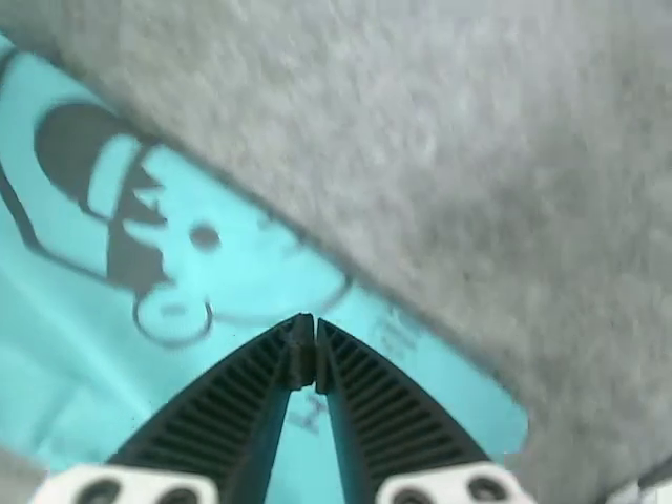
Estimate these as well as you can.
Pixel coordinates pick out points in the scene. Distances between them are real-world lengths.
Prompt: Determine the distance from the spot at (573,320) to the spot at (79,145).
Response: 19.9 cm.

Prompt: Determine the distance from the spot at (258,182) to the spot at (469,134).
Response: 7.8 cm.

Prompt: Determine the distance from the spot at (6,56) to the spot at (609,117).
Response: 20.7 cm.

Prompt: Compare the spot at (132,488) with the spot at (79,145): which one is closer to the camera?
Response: The spot at (132,488).

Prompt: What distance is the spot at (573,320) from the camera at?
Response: 19.4 cm.

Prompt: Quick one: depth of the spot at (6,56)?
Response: 15.4 cm.

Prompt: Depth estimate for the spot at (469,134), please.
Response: 17.0 cm.

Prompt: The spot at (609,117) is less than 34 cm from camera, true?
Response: Yes.

